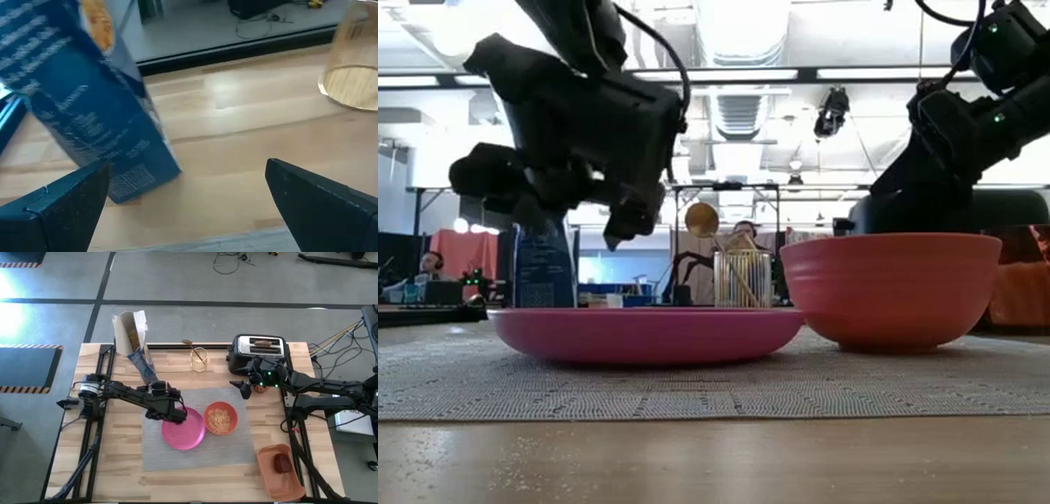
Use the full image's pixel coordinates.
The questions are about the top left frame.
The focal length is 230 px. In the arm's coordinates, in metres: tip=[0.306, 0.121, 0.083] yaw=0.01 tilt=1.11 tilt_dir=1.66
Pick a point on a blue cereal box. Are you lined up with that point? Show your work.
Blue cereal box: at (82, 105)
Going straight down, the gripper lands at: (202, 234)
Offset right in the picture ≈ -0.055 m
Offset up in the picture ≈ 0.033 m
Picture right, in the arm's axes = (cos(yaw), sin(yaw)) = (cos(0.01), sin(0.01)) = (1.000, 0.010)
Picture up, in the arm's axes = (-sin(yaw), cos(yaw)) = (-0.010, 1.000)
Move = offset right × picture right + offset up × picture up = -0.055 × (1.000, 0.010) + 0.033 × (-0.010, 1.000) = (-0.055, 0.032) m
Target = tip + move = (0.306, 0.121) + (-0.055, 0.032) = (0.251, 0.153) m
Length of the move = √((-0.055)² + 0.032²) = 0.064 m
Lined up (within 0.02 m)? 0.064 ≥ 0.02, so no
